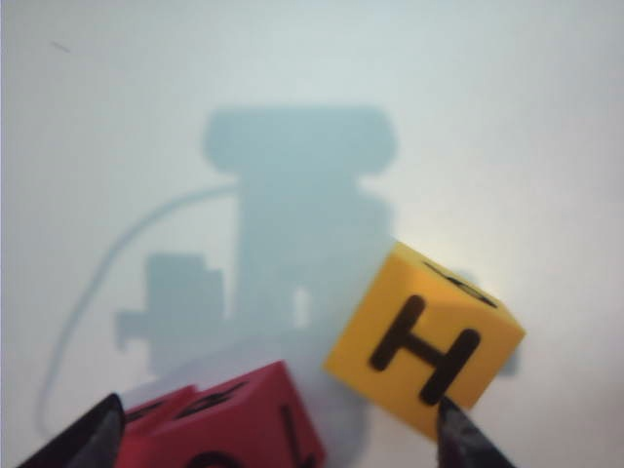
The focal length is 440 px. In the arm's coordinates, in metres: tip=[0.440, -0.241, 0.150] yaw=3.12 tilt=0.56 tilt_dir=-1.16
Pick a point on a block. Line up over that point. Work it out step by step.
Block: pixel (425, 336)
Going straight down, the gripper lands at: (336, 344)
Gap right in the picture ≈ 0.030 m
Gap up in the picture ≈ 0.006 m
Picture right, in the arm's axes = (cos(yaw), sin(yaw)) = (cos(3.12), sin(3.12)) = (-1.000, 0.022)
Picture up, in the arm's axes = (-sin(yaw), cos(yaw)) = (-0.022, -1.000)
Move = gap right * picture right + gap up * picture up = 0.030 * (-1.000, 0.022) + 0.006 * (-0.022, -1.000) = (-0.030, -0.005) m
New position = tip + move = (0.440, -0.241) + (-0.030, -0.005) = (0.410, -0.246) m
Length of the move = sqrt((-0.030)^2 + (-0.005)^2) = 0.030 m
Lined up before moving (within 0.02 m)? 0.030 >= 0.02, so no
